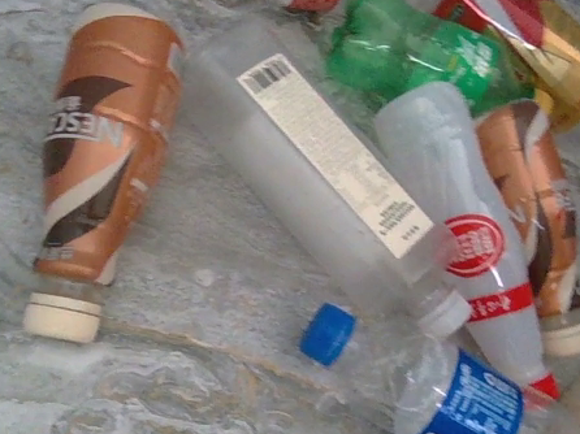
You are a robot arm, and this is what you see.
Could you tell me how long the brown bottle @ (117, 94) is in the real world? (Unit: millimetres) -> Roughly 161 millimetres.
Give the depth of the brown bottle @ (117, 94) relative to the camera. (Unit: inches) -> Depth: 9 inches.
